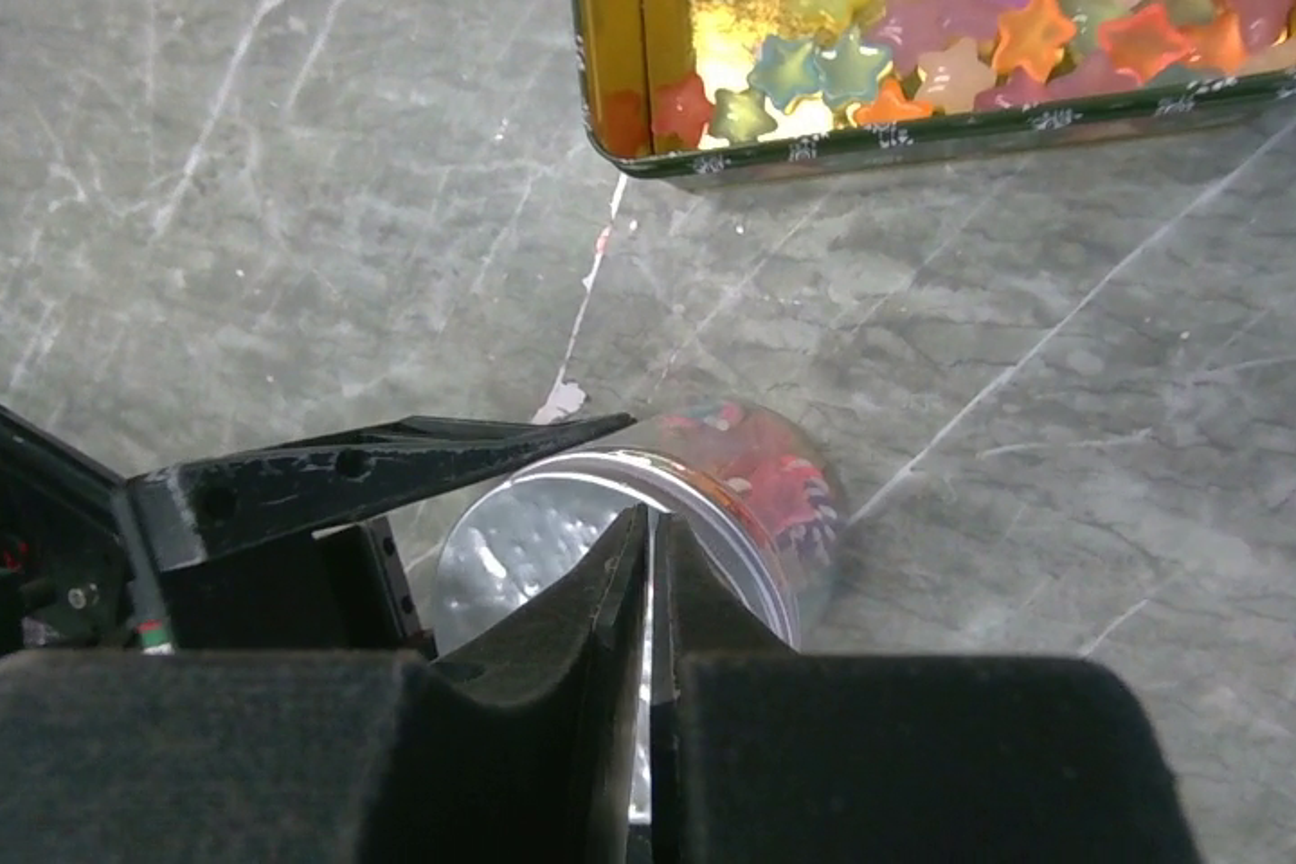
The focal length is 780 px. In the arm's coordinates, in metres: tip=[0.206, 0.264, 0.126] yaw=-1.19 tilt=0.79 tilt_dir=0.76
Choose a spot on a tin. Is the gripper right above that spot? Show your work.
Tin: pixel (737, 89)
Where the gripper would land: (745, 463)
Error right in the picture ~ -0.015 m
Error up in the picture ~ 0.106 m
Picture right, in the arm's axes = (cos(yaw), sin(yaw)) = (cos(-1.19), sin(-1.19)) = (0.372, -0.928)
Picture up, in the arm's axes = (-sin(yaw), cos(yaw)) = (0.928, 0.372)
Move = error right * picture right + error up * picture up = -0.015 * (0.372, -0.928) + 0.106 * (0.928, 0.372) = (0.093, 0.053) m
New position = tip + move = (0.206, 0.264) + (0.093, 0.053) = (0.299, 0.317) m
Length of the move = sqrt(0.093**2 + 0.053**2) = 0.107 m
Lined up (within 0.02 m)? 0.107 >= 0.02, so no
